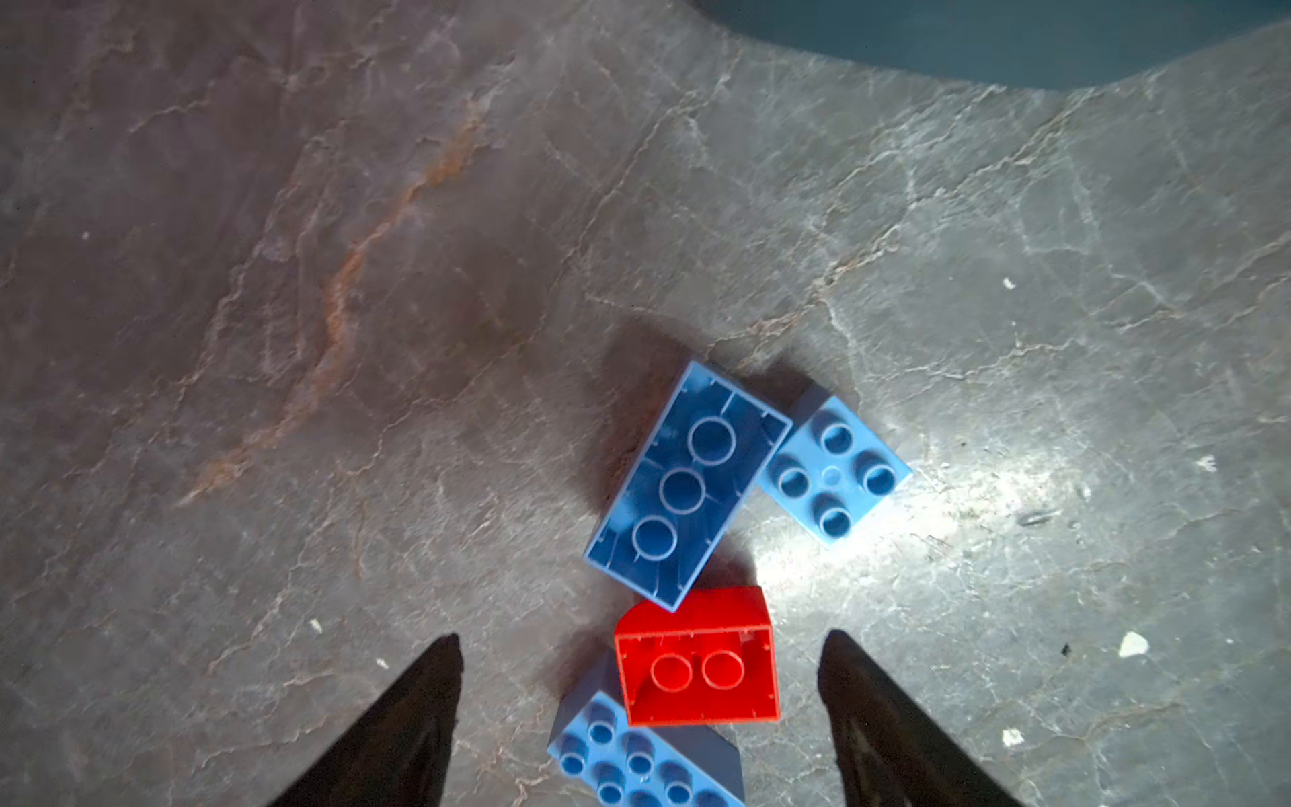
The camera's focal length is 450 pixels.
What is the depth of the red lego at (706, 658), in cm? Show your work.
Actual size ≈ 4.9 cm
Opposite edges: (618, 668), (773, 652)
Apparent size = √((773 - 618)² + (668 - 652)²) = 156 px
Distance from the camera = focal length × actual size / apparent size = 450 × 4.9 / 156 = 14.1 cm
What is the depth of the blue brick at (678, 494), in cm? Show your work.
Actual size ≈ 6.4 cm
Opposite edges: (624, 582), (743, 390)
Apparent size = √((743 - 624)² + (582 - 390)²) = 226 px
Distance from the camera = focal length × actual size / apparent size = 450 × 6.4 / 226 = 12.7 cm
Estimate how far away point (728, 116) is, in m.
0.13
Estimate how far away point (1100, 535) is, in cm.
14.2
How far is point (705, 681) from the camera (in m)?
0.15
